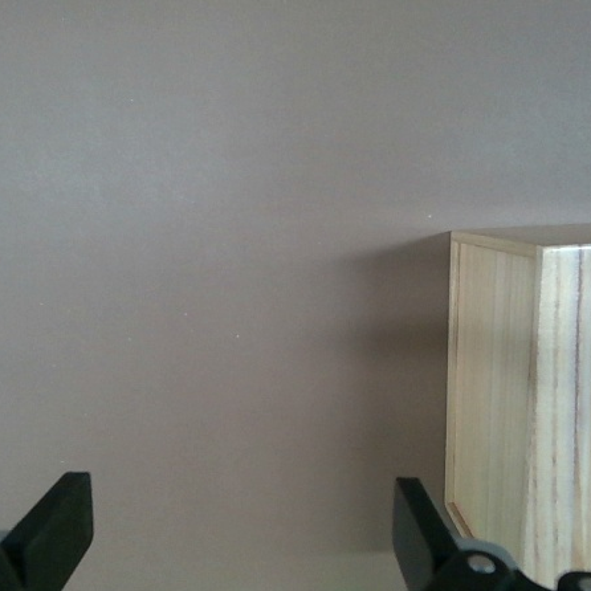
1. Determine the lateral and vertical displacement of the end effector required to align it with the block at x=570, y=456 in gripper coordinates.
24.6 centimeters to the right and 7.4 centimeters down
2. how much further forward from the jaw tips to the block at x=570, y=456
23.9 centimeters
